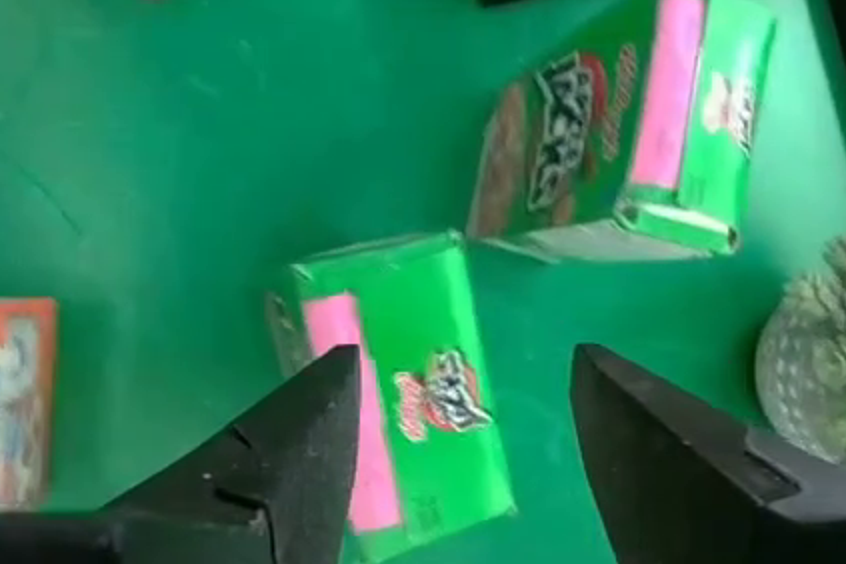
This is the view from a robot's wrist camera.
### How far off is the green box @ (393,403) from whoever took this picture in metres? No need to be exact.
About 0.14 meters from the camera.

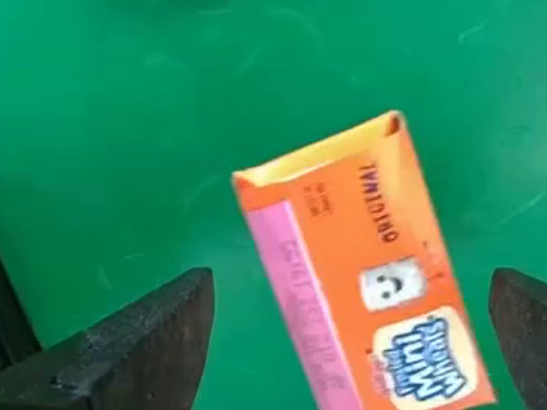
### How far off is the upright orange box @ (365,282) from whoever took this picture in metres? No need to be exact.
About 0.11 meters from the camera.

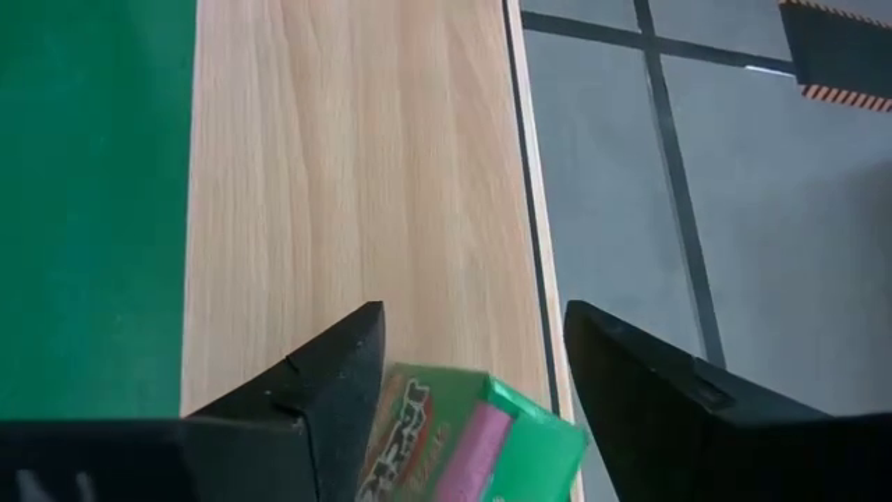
### How far off is the shelf board @ (361,181) from whoever took this picture in metres? No need to be exact.
About 0.25 meters from the camera.

